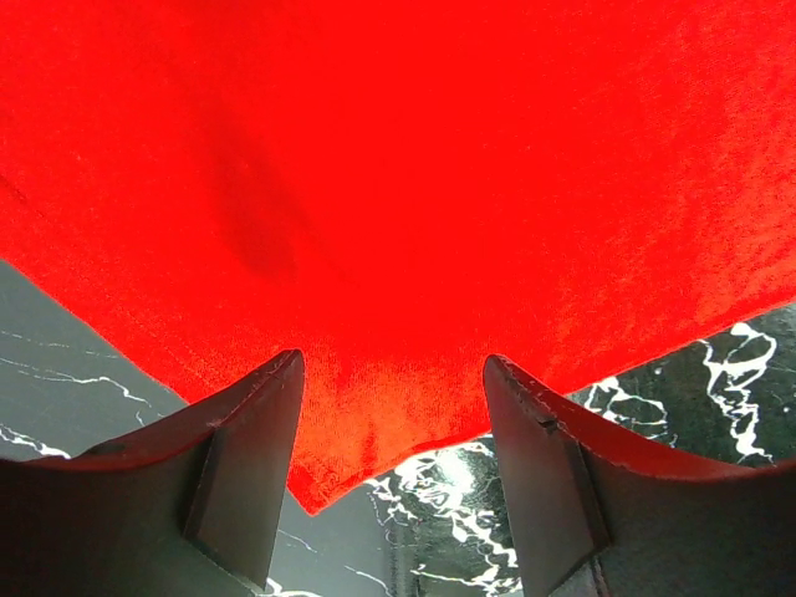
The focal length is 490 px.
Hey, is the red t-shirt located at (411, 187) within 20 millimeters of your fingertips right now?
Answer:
No
